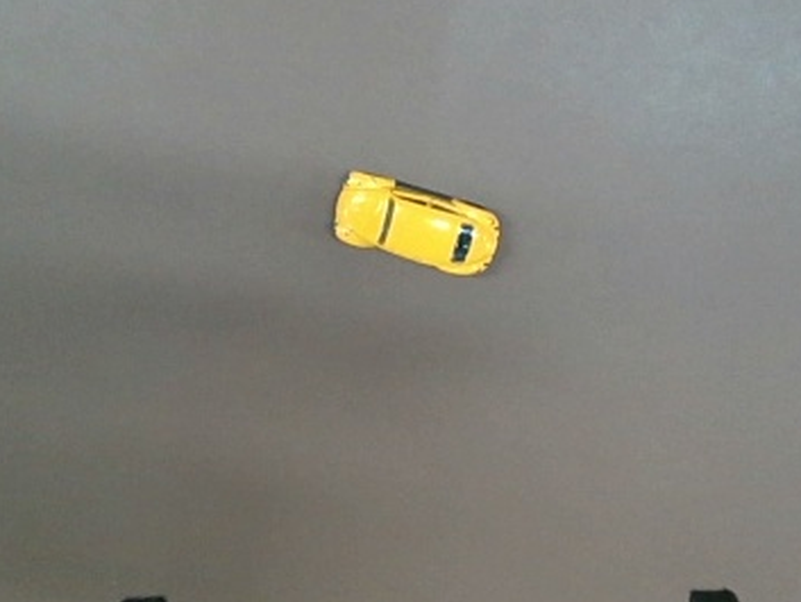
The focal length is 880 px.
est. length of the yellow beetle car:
10.1cm
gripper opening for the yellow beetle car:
4.2cm
